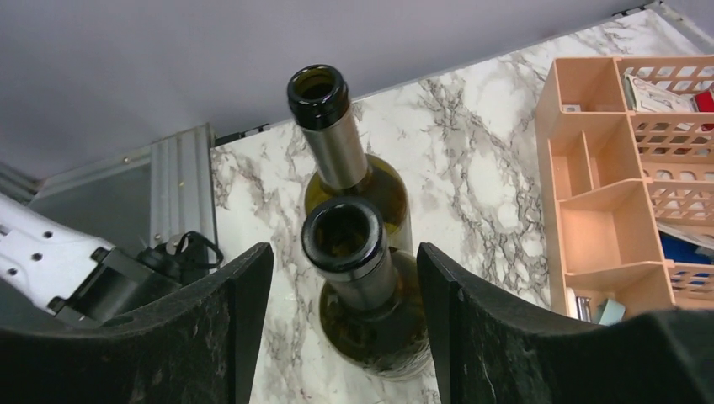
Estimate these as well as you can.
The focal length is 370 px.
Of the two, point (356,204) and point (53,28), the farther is point (53,28).
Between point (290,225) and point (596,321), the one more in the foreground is point (596,321).
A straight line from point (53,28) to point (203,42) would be 0.155 m long.
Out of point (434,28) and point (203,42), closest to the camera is point (203,42).
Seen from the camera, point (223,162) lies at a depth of 0.534 m.
